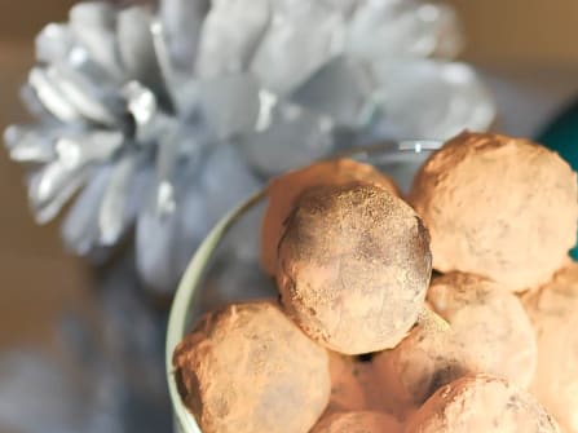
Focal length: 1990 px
<question>Could a parallel gripper set to 5 centimeters close around the round chocolate ball @ 353,268?
[1] Yes
[2] No</question>
<answer>1</answer>
<question>Tell me the distance from the viewpoint to the round chocolate ball @ 353,268.
[1] 31 centimeters
[2] 17 centimeters</question>
<answer>1</answer>
